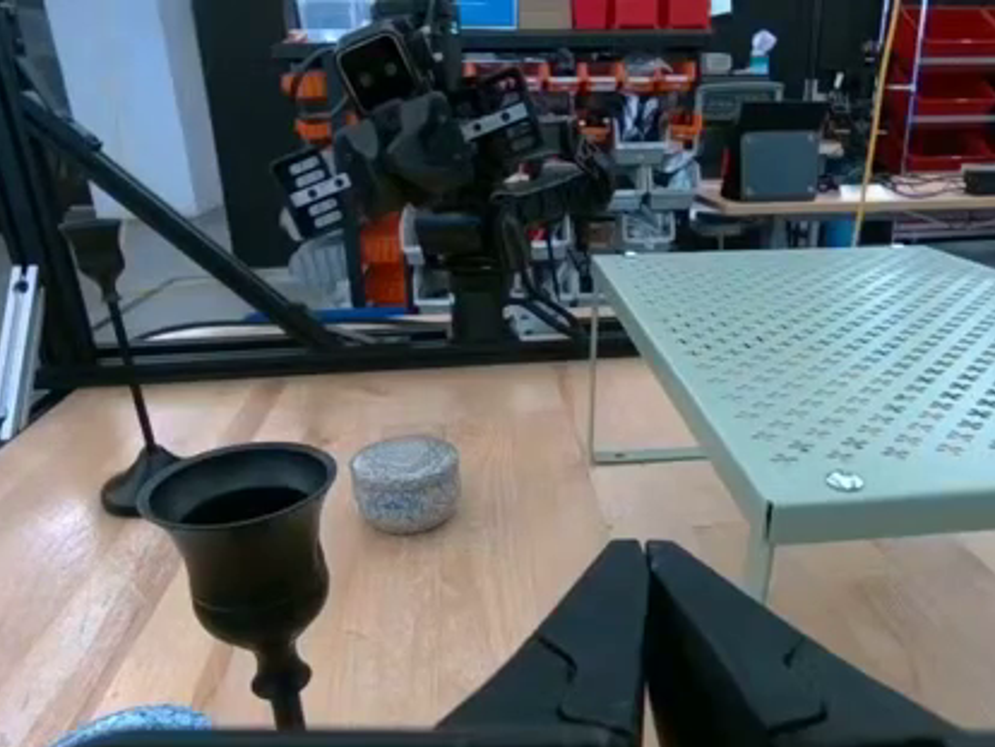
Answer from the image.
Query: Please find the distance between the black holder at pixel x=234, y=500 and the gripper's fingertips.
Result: Looks like 79 millimeters.
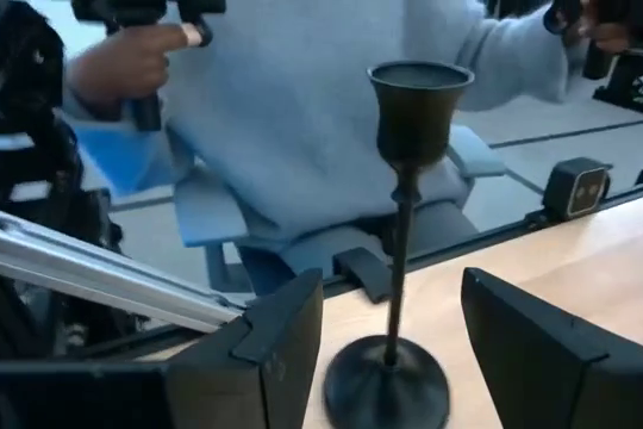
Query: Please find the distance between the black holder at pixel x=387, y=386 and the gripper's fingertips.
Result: Looks like 117 millimeters.
